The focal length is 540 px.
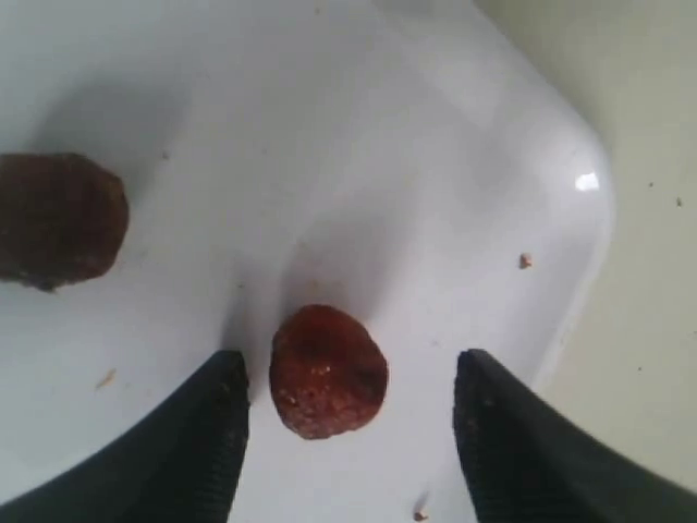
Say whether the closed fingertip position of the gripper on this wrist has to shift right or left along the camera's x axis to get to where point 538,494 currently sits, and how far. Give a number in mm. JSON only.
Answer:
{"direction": "right", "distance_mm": 25}

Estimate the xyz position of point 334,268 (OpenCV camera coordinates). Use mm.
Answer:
(-3, 7, 135)

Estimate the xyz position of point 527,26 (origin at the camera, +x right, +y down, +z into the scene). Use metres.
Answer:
(0.052, -0.062, 0.156)

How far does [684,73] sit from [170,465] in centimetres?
21.1

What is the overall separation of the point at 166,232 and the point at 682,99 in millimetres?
188

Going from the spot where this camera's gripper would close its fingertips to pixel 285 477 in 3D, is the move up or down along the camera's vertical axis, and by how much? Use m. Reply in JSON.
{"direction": "down", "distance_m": 0.027}

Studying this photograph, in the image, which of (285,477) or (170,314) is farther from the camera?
(285,477)

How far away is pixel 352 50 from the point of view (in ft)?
0.422

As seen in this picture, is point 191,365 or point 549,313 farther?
point 549,313

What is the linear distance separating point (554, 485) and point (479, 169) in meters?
0.099

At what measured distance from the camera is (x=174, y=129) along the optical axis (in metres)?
0.112

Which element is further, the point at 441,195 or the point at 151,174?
the point at 441,195

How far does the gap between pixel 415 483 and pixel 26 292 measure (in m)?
0.117

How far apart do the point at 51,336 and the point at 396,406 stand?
0.090 m

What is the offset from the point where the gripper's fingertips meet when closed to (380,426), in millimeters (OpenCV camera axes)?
(8, 18, 30)

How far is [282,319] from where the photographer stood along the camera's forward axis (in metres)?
0.130

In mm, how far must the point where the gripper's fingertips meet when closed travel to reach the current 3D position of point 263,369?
24

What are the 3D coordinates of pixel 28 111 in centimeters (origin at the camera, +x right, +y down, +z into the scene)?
(-5.9, -2.4, 10.0)

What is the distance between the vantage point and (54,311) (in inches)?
4.21

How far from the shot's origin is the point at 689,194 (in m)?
0.209

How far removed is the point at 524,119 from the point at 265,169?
0.255ft

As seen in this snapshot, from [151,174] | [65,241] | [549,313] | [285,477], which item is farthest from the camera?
[549,313]

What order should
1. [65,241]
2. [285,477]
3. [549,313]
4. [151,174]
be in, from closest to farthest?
1. [65,241]
2. [151,174]
3. [285,477]
4. [549,313]

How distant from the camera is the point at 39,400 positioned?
10.8cm

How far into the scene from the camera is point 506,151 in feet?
0.514

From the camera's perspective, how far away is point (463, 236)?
154mm

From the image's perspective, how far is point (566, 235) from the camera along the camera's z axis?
17.2 cm
